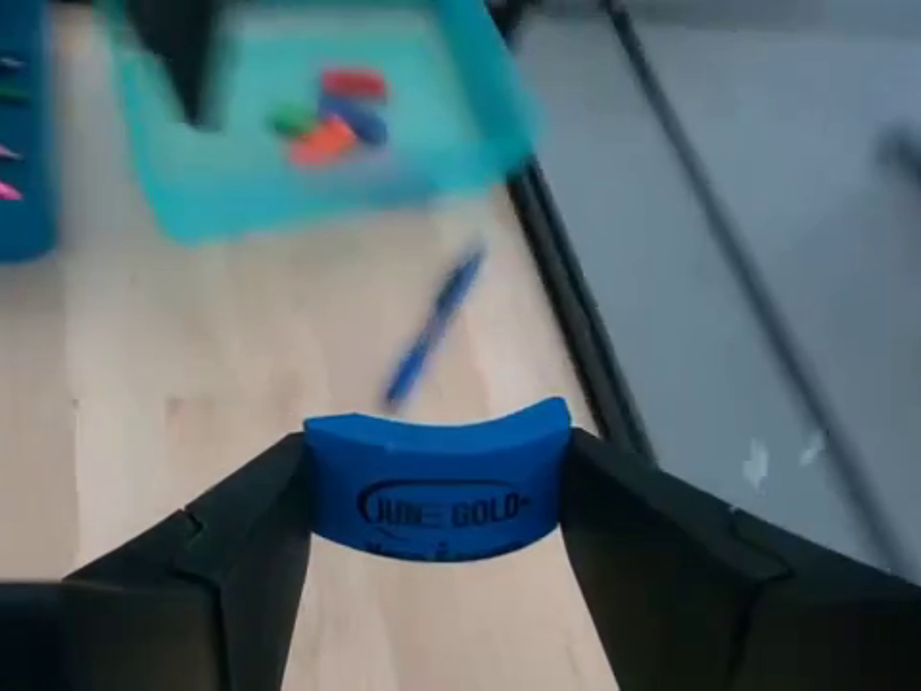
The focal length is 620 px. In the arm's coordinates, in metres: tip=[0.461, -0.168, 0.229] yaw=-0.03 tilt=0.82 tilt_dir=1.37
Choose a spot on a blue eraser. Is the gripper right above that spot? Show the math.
Blue eraser: pixel (438, 486)
Where the gripper would land: (430, 453)
Error right in the image ≈ -0.003 m
Error up in the image ≈ -0.009 m
Image right, in the arm's axes = (cos(yaw), sin(yaw)) = (cos(-0.03), sin(-0.03)) = (1.000, -0.030)
Image up, in the arm's axes = (-sin(yaw), cos(yaw)) = (0.030, 1.000)
Move = error right × image right + error up × image up = -0.003 × (1.000, -0.030) + (-0.009) × (0.030, 1.000) = (-0.003, -0.009) m
Goal = tip + move = (0.461, -0.168) + (-0.003, -0.009) = (0.458, -0.177) m
Length of the move = √((-0.003)² + (-0.009)²) = 0.009 m
Lined up (within 0.02 m)? 0.009 < 0.02, so yes
